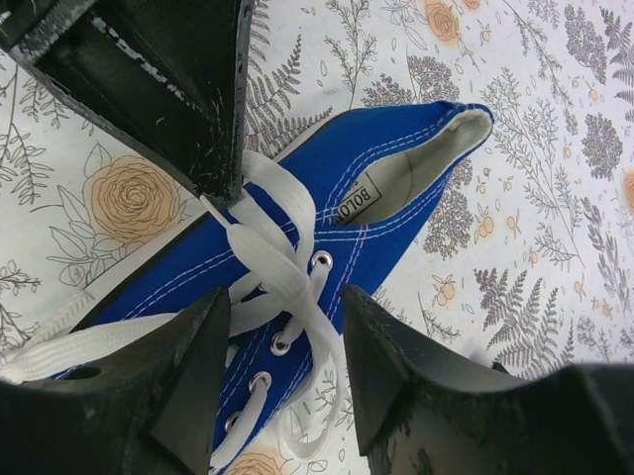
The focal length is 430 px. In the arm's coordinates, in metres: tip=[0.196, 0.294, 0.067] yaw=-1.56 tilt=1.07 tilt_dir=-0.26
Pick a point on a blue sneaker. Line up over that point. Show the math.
Blue sneaker: pixel (368, 165)
Spot straight below the gripper: (284, 294)
Error right in the image ≈ 0.039 m
Error up in the image ≈ 0.052 m
Image right, in the arm's axes = (cos(yaw), sin(yaw)) = (cos(-1.56), sin(-1.56)) = (0.011, -1.000)
Image up, in the arm's axes = (-sin(yaw), cos(yaw)) = (1.000, 0.011)
Move = error right * image right + error up * image up = 0.039 * (0.011, -1.000) + 0.052 * (1.000, 0.011) = (0.052, -0.038) m
Goal = tip + move = (0.196, 0.294) + (0.052, -0.038) = (0.248, 0.256) m
Distance to move = sqrt(0.052^2 + (-0.038)^2) = 0.064 m
Lined up to begin with (within 0.02 m)? 0.064 >= 0.02, so no
